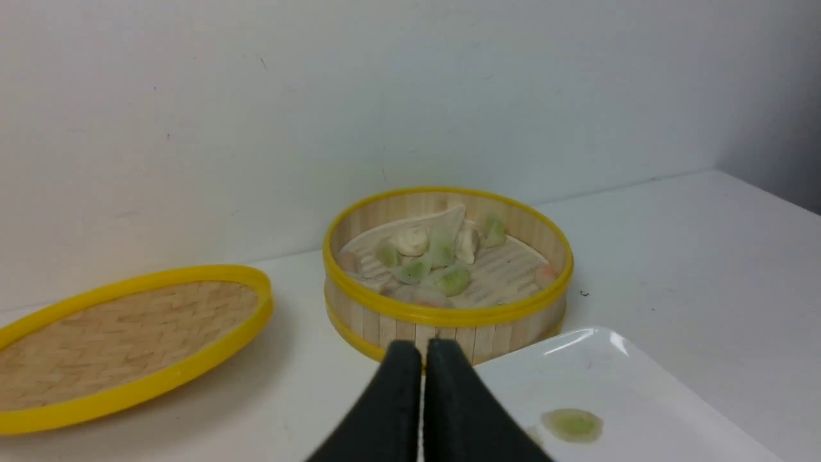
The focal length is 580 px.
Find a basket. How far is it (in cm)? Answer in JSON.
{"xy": [372, 318], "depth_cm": 52.2}
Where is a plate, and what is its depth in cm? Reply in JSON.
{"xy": [585, 371], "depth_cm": 54.9}
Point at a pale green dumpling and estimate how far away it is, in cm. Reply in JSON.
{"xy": [494, 231], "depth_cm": 67.8}
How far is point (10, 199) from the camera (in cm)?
55.5
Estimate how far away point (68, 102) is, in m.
0.53
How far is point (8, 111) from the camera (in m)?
0.52
